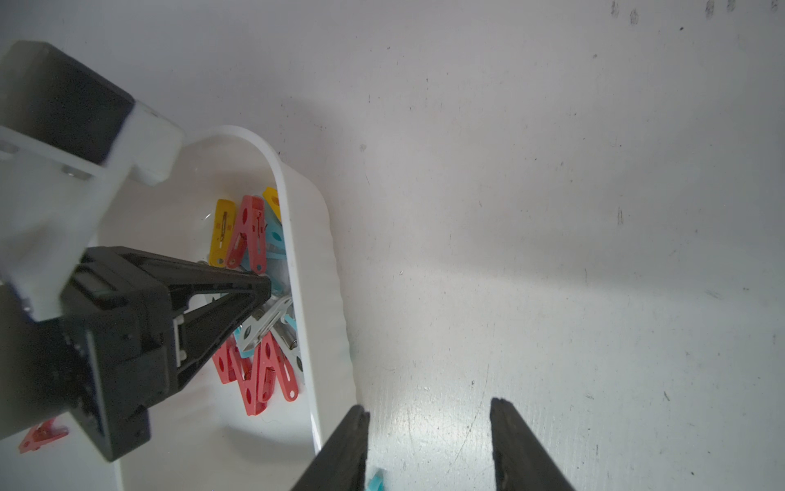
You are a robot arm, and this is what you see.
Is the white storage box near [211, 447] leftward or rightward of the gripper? left
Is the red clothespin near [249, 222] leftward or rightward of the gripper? left
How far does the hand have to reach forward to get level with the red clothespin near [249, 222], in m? 0.136
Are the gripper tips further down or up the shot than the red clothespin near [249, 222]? down
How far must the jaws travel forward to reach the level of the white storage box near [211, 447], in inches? 2.7
